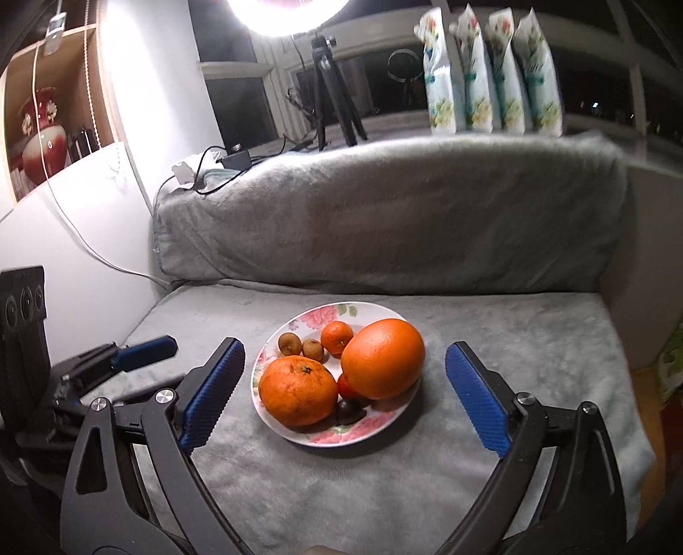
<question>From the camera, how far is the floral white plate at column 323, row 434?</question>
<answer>Roughly 19.4 cm</answer>
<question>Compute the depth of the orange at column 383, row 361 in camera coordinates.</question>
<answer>Roughly 18.5 cm</answer>
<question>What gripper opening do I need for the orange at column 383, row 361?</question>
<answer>Roughly 7.0 cm</answer>
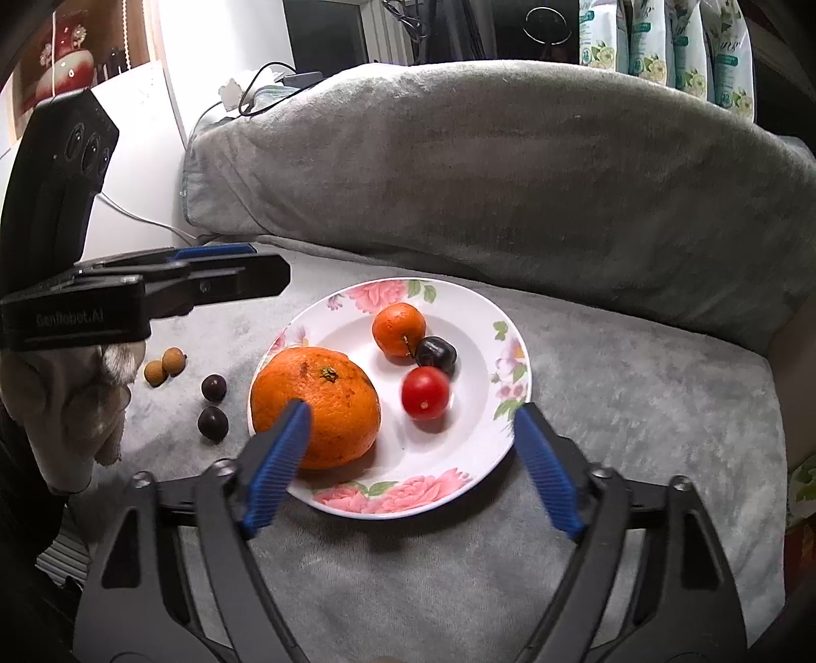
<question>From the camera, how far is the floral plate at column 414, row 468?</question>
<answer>Roughly 15.5 cm</answer>
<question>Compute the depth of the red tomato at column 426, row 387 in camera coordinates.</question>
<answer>Roughly 17.1 cm</answer>
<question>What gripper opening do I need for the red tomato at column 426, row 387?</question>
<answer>Roughly 2.7 cm</answer>
